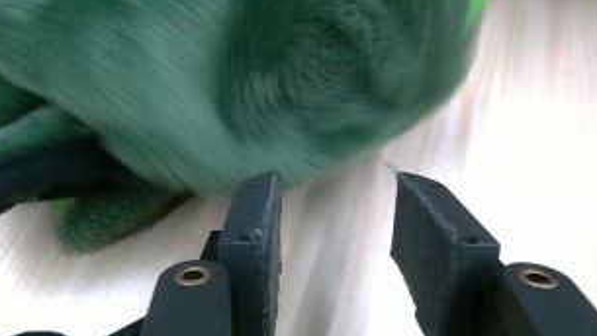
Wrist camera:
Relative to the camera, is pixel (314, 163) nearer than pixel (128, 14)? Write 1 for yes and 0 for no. 0
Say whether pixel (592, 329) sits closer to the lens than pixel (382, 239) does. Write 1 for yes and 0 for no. 1
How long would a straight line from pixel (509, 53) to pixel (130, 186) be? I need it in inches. Somewhere around 7.2 inches.
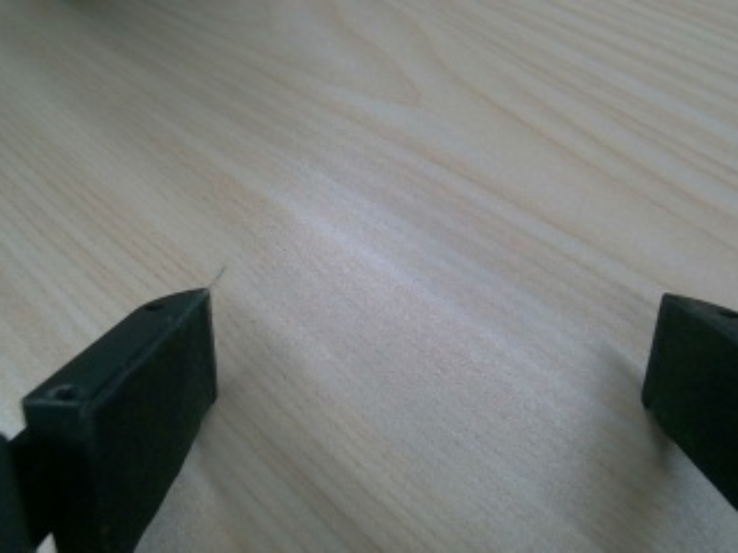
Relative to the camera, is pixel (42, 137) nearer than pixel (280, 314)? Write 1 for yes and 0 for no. 0
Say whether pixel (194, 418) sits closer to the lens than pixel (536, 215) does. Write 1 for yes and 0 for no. 1
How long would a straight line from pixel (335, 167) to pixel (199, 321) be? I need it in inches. Somewhere around 2.5 inches.
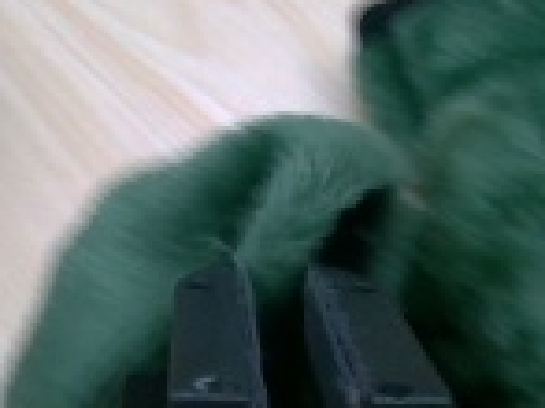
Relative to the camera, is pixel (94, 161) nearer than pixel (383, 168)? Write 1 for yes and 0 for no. 0
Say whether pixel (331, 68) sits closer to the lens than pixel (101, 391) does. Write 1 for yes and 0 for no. 0
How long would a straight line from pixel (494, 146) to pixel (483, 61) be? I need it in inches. Somewhere around 1.3 inches.
